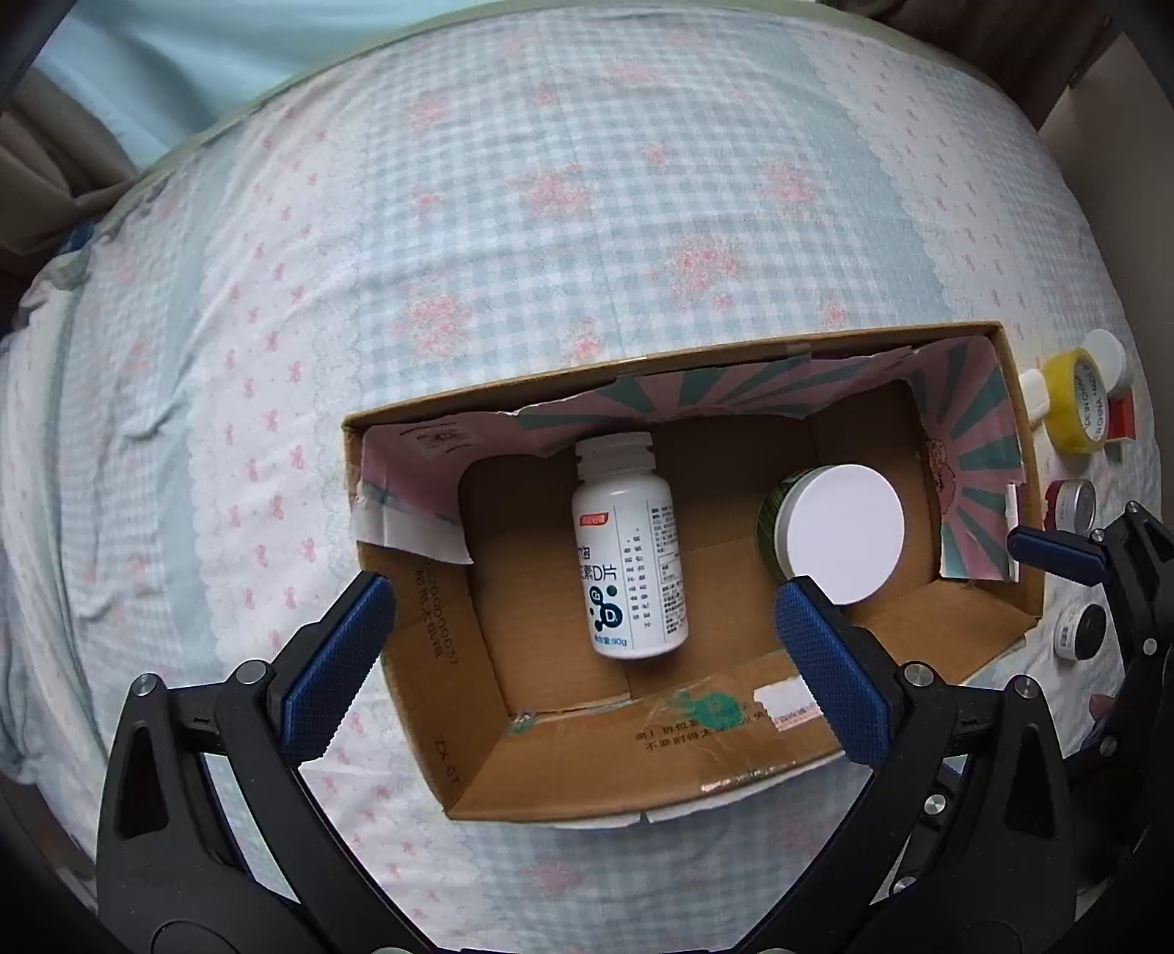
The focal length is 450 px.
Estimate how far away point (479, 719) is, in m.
0.189
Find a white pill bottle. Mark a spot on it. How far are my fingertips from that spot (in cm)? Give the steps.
Where the fingertips would meet: at (587, 567), depth ≈ 13.1 cm
White pill bottle: at (625, 525), depth ≈ 19.9 cm
Ahead = object depth − fingertip depth = 19.9 − 13.1 = 6.8 cm
Right of the fingertips ≈ 1.7 cm
Down from the fingertips ≈ -0.1 cm
Total distance = √(ahead² + right² + down²) = √(6.8² + 1.7² + (-0.1)²) = 7.0 cm
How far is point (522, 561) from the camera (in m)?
0.238
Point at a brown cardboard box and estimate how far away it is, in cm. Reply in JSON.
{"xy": [519, 723], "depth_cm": 21.6}
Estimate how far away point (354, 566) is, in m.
0.243
